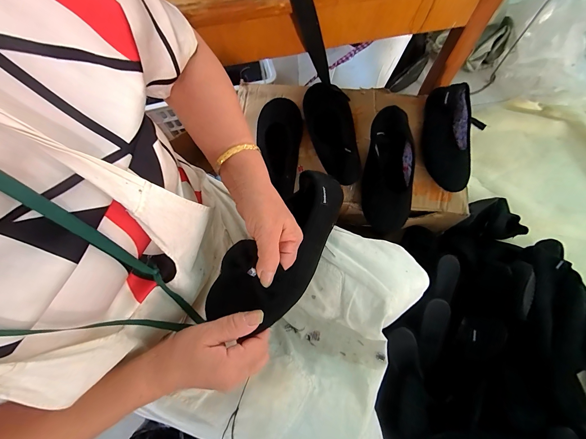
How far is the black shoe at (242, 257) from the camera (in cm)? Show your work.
Edges: (337, 181), (206, 320)
Physical size parallel to the image plane ≈ 23.7 cm
Size in pixels = sqrt((337 - 206)^2 + (320 - 181)^2) = 191 px
Focal length ≈ 270 px
Distance = focal length * physical size / size in pixels = 270 * 23.7 / 191 = 33.5 cm
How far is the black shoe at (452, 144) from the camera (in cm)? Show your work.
Edges: (461, 82), (449, 191)
Physical size parallel to the image plane ≈ 23.6 cm
Size in pixels = sqrt((461 - 449)^2 + (191 - 82)^2) = 110 px
Distance = focal length * physical size / size in pixels = 270 * 23.6 / 110 = 57.9 cm
